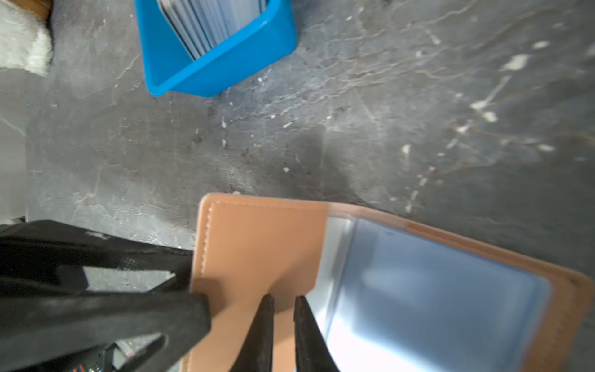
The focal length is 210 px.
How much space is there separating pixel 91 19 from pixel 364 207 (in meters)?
0.350

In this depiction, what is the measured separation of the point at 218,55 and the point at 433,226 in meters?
0.129

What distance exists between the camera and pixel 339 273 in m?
0.114

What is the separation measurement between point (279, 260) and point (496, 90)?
0.373ft

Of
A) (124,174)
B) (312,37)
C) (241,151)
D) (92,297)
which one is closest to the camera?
(92,297)

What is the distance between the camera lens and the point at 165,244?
194mm

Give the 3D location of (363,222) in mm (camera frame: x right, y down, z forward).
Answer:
(40, 17, 107)

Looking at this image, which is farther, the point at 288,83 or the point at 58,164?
the point at 58,164

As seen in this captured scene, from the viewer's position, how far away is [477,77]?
8.9cm

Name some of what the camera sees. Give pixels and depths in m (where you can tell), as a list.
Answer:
- tan inner cover (257,241): 0.086 m
- clear bluish sleeves (434,283)
- credit cards (212,25): 0.116 m

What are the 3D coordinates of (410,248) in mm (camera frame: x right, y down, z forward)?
(59, 27, 97)

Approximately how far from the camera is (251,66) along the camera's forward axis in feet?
0.415

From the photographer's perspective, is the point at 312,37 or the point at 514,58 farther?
the point at 312,37

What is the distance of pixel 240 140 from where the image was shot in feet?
0.486

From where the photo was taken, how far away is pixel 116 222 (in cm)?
23.4

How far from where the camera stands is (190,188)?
175 millimetres

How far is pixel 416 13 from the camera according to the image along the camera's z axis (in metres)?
0.097

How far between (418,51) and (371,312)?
122 mm
